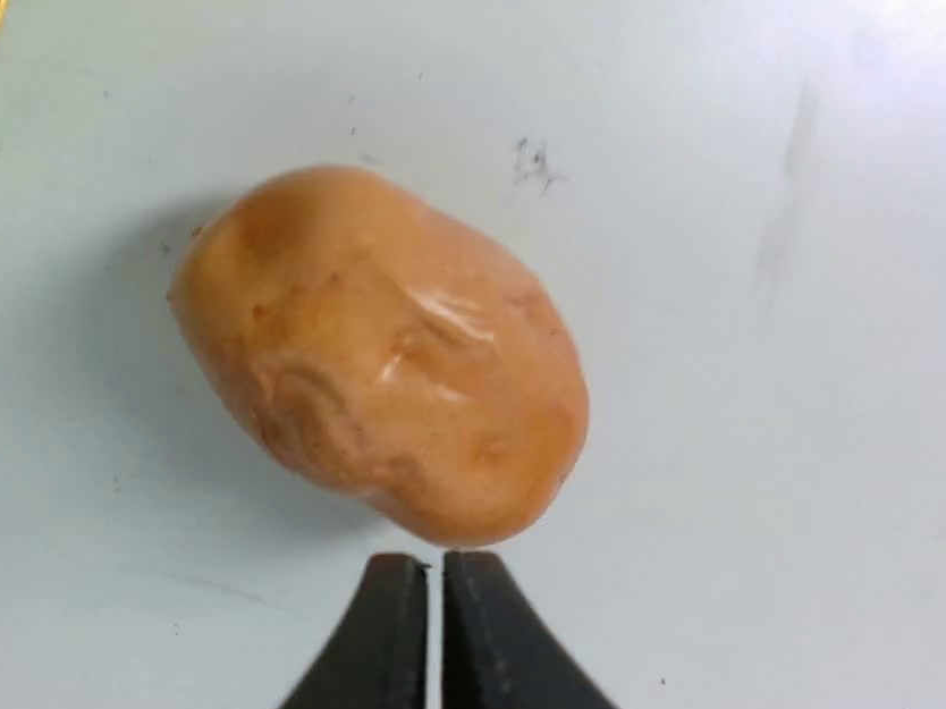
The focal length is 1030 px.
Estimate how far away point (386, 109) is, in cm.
25.9
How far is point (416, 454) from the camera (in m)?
0.205
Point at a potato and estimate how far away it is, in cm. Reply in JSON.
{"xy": [378, 337], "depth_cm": 20.7}
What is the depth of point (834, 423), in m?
0.286
